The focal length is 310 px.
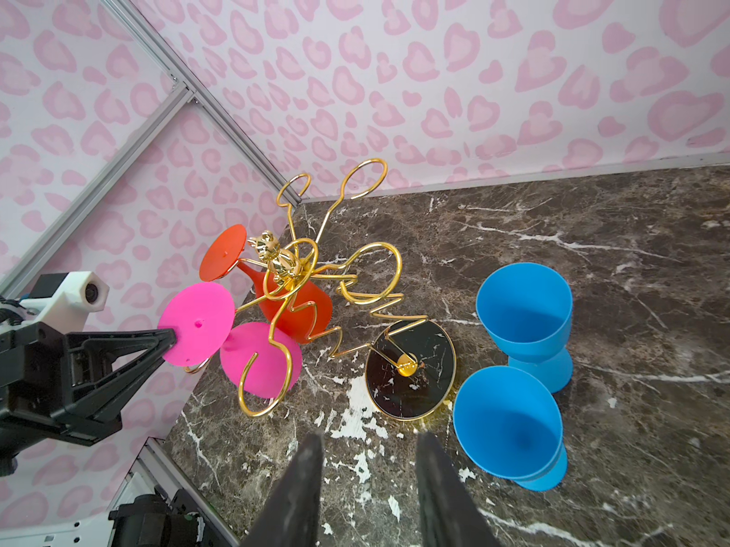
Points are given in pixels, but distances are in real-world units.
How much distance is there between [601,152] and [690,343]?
31.7cm

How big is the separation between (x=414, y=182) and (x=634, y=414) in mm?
569

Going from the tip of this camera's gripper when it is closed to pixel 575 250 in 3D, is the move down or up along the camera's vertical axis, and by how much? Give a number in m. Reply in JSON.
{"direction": "up", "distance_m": 0.084}

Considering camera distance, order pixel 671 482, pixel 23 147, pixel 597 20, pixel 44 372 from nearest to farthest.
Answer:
pixel 44 372 → pixel 671 482 → pixel 597 20 → pixel 23 147

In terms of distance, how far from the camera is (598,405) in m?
0.357

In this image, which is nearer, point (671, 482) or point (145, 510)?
point (671, 482)

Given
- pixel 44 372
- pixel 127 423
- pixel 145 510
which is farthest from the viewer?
pixel 127 423

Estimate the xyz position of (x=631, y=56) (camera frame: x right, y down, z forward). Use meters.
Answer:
(0.351, -0.266, 0.403)

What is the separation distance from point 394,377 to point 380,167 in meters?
0.476

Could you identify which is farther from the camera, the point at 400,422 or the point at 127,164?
the point at 127,164

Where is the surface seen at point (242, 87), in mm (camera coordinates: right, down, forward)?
(-291, -410, 729)

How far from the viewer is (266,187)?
96.1 cm

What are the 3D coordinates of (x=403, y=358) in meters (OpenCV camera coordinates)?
(0.062, 0.128, 0.494)

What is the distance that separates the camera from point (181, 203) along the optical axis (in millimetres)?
782

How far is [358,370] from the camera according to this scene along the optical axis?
549 millimetres

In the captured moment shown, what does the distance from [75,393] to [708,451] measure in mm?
564

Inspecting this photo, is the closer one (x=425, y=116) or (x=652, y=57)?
(x=652, y=57)

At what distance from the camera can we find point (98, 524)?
434 mm

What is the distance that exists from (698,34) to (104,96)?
0.995 m

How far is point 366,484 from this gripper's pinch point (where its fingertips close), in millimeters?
422

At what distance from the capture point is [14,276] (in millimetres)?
549

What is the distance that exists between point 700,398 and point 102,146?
3.420 ft

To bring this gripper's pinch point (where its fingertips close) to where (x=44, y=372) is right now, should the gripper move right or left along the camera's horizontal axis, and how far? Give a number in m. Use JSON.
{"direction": "left", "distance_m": 0.240}

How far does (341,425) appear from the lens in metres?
0.512

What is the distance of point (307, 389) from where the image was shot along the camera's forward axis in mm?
587

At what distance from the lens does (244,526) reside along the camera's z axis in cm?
51.0

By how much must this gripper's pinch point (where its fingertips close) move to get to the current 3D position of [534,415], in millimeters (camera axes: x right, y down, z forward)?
(171, 84, 215)
